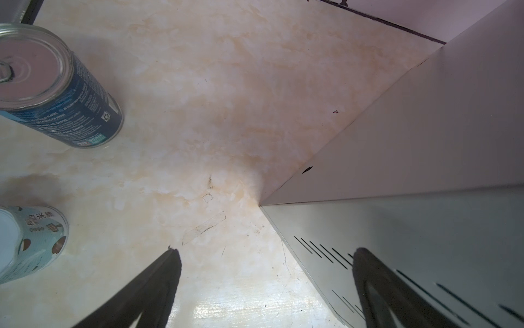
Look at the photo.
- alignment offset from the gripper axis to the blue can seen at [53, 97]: Left: 196 mm / up: 56 mm
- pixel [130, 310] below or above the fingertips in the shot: Below
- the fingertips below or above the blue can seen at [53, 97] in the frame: Below
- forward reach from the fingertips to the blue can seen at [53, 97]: 118 mm
